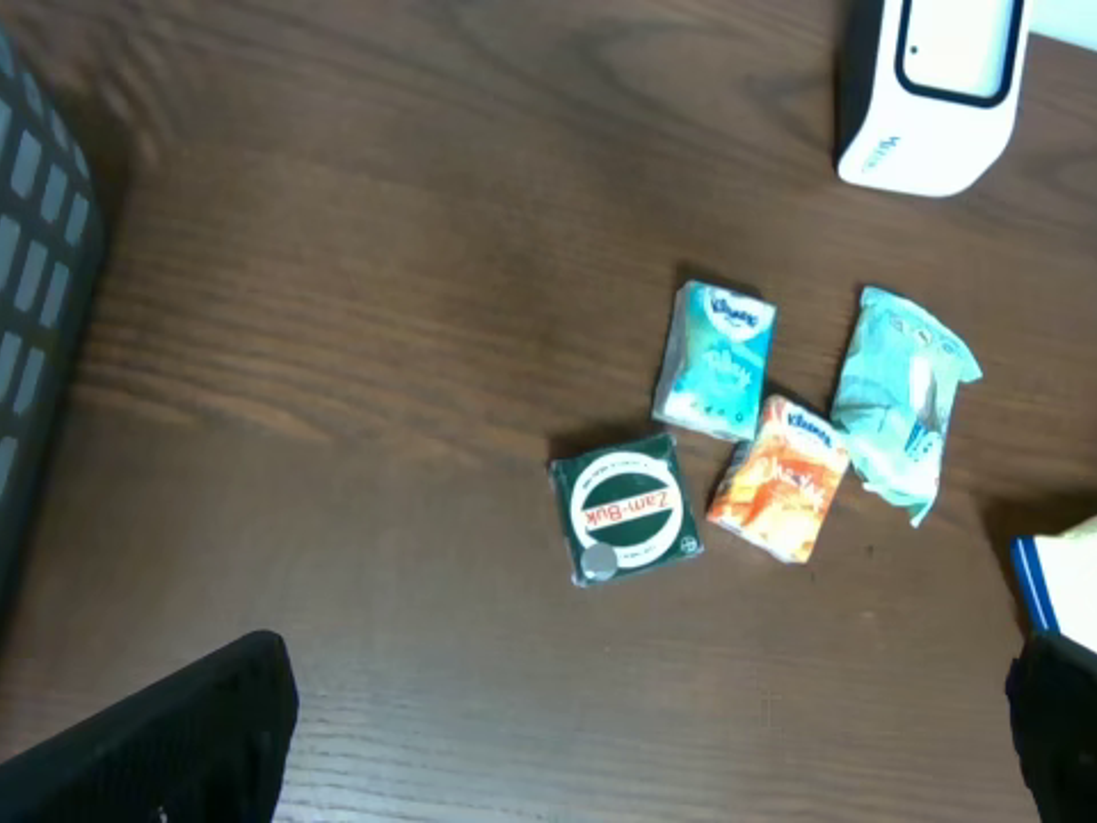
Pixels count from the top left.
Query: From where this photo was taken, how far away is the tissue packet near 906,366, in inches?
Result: 15.7 inches
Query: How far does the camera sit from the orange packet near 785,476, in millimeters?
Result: 375 millimeters
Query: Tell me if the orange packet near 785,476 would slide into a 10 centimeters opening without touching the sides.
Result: Yes
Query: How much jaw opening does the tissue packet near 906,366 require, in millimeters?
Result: 60 millimeters
